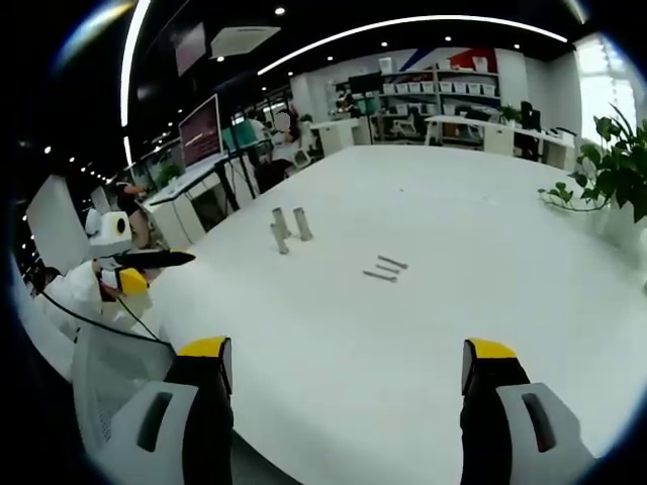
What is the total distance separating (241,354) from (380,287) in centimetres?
21.0

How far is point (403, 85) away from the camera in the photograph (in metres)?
3.855

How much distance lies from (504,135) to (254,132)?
274.1cm

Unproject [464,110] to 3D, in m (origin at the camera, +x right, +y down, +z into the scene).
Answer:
(2.772, -2.979, 3.337)

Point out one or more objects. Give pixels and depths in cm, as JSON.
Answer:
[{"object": "metal pins", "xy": [281, 223], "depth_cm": 43.0}]

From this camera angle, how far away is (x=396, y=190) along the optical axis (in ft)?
1.756

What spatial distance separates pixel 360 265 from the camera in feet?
1.097

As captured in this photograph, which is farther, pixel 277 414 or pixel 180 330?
pixel 180 330

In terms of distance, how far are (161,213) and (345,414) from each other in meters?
2.037

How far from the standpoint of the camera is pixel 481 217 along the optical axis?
370 millimetres

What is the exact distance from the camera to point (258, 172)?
88.63 inches

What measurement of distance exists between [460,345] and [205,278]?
45.6 centimetres

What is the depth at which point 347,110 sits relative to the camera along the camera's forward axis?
12.851 feet

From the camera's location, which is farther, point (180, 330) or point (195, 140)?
point (195, 140)

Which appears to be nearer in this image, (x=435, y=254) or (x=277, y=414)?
(x=277, y=414)

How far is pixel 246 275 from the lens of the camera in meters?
0.370

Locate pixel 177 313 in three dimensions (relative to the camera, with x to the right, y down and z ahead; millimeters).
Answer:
(-302, 124, 315)

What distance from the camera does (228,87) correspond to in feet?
4.449
